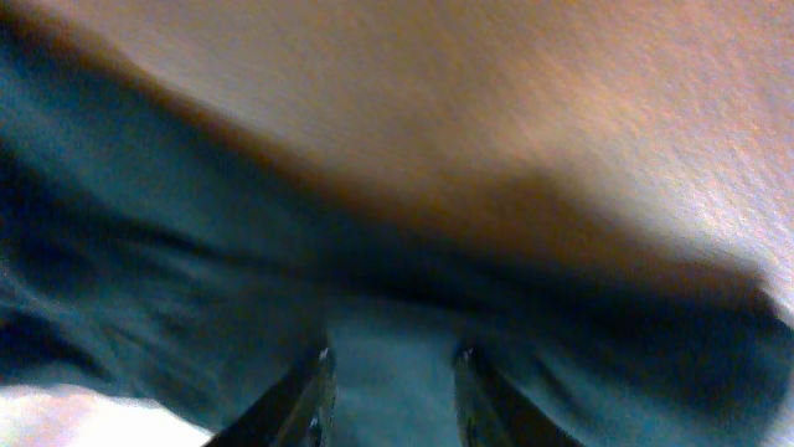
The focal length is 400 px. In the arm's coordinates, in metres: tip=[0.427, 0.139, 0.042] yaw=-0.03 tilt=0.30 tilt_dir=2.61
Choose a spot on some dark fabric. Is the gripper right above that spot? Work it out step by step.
Dark fabric: at (189, 273)
Spot straight below the gripper: (428, 289)
Gap right in the image ≈ -0.094 m
Gap up in the image ≈ -0.004 m
Image right, in the arm's axes = (cos(yaw), sin(yaw)) = (cos(-0.03), sin(-0.03)) = (1.000, -0.030)
Image up, in the arm's axes = (-sin(yaw), cos(yaw)) = (0.030, 1.000)
Move = gap right × image right + gap up × image up = -0.094 × (1.000, -0.030) + (-0.004) × (0.030, 1.000) = (-0.094, -0.001) m
Target = tip + move = (0.427, 0.139) + (-0.094, -0.001) = (0.333, 0.138) m
Distance to move = √((-0.094)² + (-0.001)²) = 0.094 m
Lined up (within 0.02 m)? 0.094 ≥ 0.02, so no
